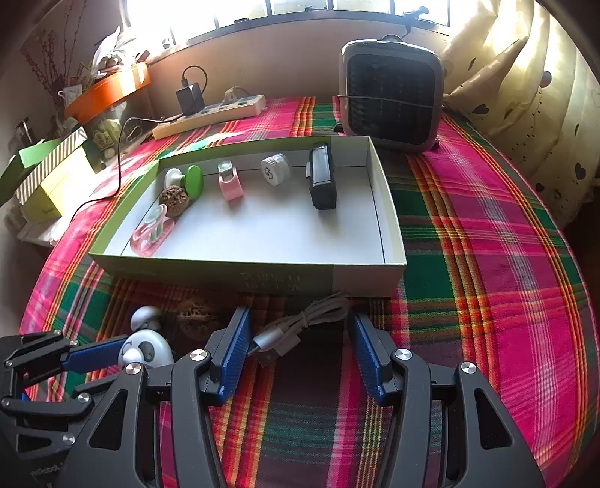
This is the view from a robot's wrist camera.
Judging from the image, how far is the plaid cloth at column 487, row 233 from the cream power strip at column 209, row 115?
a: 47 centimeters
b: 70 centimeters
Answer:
a
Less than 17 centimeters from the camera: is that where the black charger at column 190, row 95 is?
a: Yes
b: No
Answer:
b
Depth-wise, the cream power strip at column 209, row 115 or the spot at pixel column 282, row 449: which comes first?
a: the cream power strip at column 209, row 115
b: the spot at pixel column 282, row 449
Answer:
b
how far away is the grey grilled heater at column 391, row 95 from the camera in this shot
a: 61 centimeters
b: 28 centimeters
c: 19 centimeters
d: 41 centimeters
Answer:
c
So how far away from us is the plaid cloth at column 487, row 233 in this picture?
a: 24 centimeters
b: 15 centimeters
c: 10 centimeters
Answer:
b
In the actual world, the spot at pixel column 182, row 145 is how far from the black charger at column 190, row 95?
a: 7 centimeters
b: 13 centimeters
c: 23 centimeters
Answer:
b
